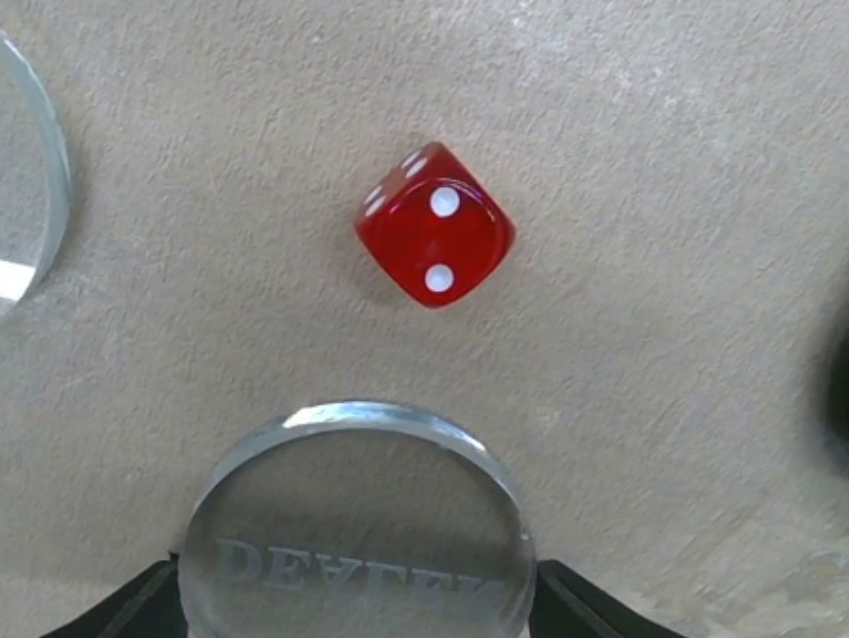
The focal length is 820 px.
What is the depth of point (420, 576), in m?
0.15
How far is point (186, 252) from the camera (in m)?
0.13
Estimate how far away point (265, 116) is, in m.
0.12
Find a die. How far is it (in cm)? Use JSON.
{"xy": [433, 230], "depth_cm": 11.2}
